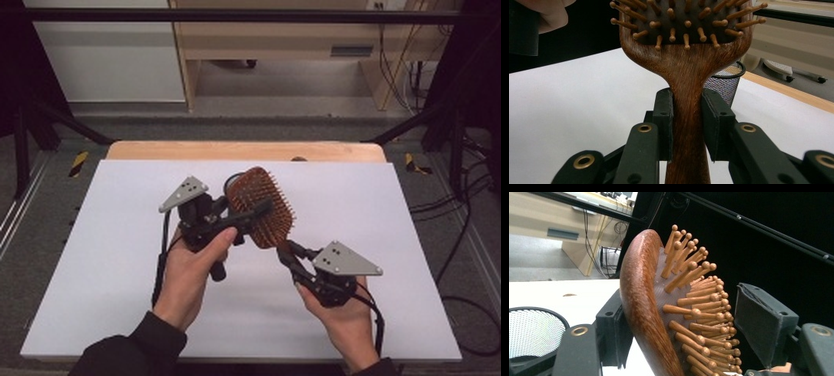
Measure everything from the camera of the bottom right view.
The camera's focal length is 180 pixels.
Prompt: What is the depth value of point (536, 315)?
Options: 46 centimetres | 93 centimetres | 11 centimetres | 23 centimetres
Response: 23 centimetres

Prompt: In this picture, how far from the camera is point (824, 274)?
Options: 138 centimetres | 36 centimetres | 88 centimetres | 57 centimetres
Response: 88 centimetres

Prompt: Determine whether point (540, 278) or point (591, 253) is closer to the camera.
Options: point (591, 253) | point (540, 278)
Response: point (540, 278)

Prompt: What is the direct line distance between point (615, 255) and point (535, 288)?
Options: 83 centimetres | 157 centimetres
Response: 157 centimetres

